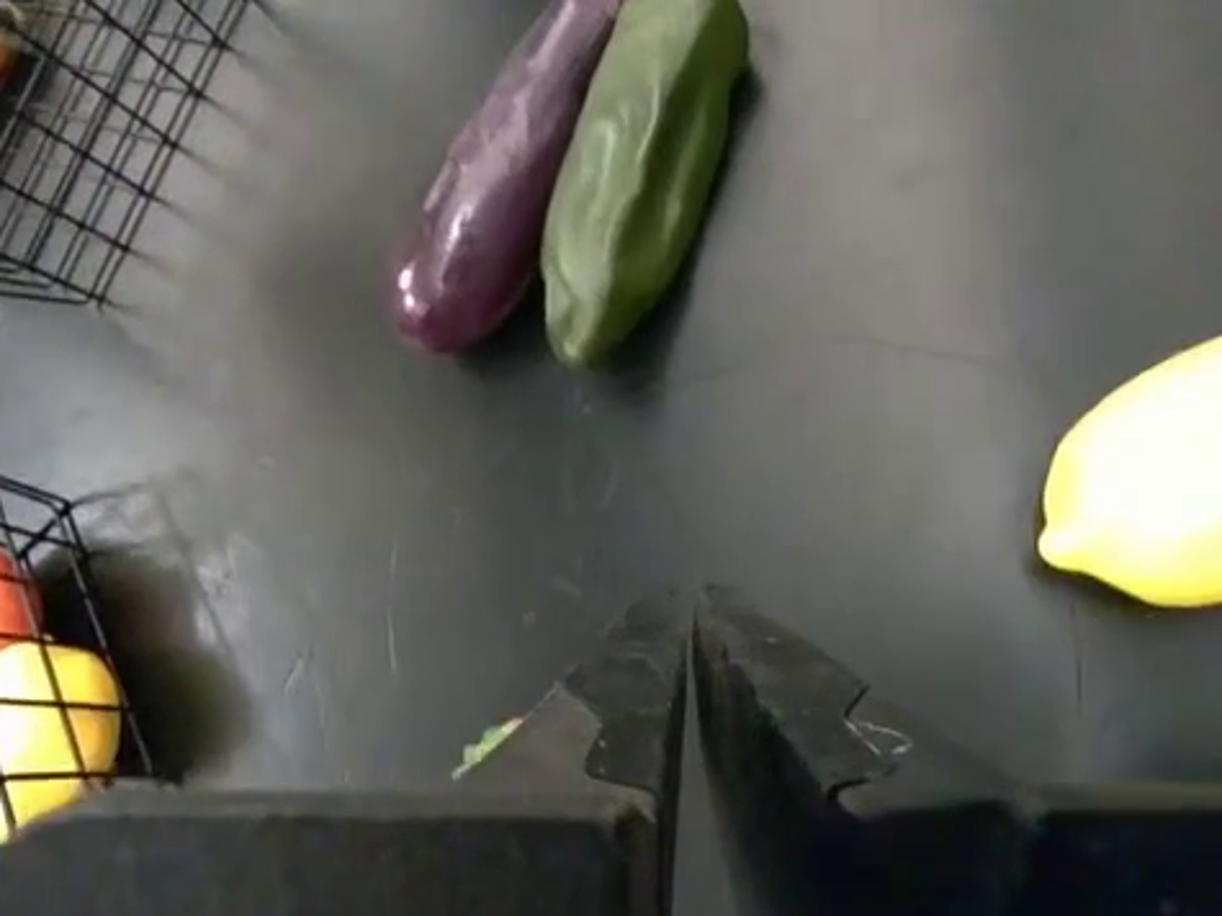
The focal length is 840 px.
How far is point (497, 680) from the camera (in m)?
0.26
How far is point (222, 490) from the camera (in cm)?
31.5
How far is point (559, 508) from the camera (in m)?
0.26
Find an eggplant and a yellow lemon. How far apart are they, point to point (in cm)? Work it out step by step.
Eggplant: pixel (469, 253), depth ≈ 25.0 cm
Yellow lemon: pixel (52, 750), depth ≈ 26.9 cm
Gap across the image ≈ 21.0 cm
Depth gap = 26.9 − 25.0 = 1.9 cm
Straight-line distance = √(gap across the image² + depth gap²) = √(21.0² + 1.9²) = 21.1 cm
